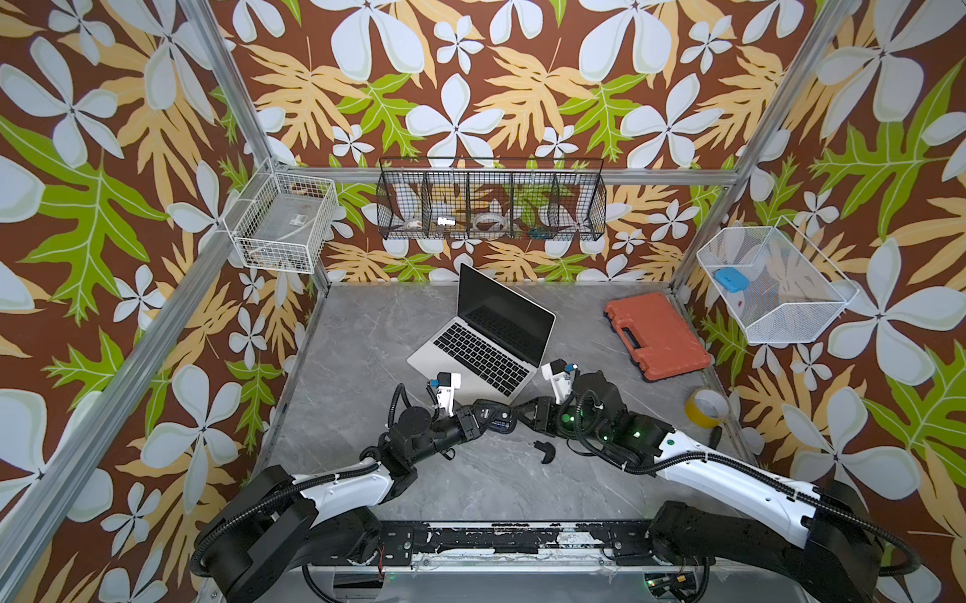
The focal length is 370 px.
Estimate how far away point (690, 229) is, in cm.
109.6
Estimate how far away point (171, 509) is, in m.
0.65
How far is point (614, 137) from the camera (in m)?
0.88
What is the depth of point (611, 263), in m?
1.20
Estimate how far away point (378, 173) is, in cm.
91.6
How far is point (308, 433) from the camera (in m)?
0.91
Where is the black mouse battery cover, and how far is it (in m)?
(548, 448), 0.882 m
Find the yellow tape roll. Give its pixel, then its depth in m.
(706, 408), 0.951 m
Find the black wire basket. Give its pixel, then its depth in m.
(427, 198), 0.979 m
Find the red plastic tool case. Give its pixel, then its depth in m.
(657, 342), 1.015 m
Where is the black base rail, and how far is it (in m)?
(455, 544), 0.764 m
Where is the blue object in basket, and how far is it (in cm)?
(733, 280), 87.0 cm
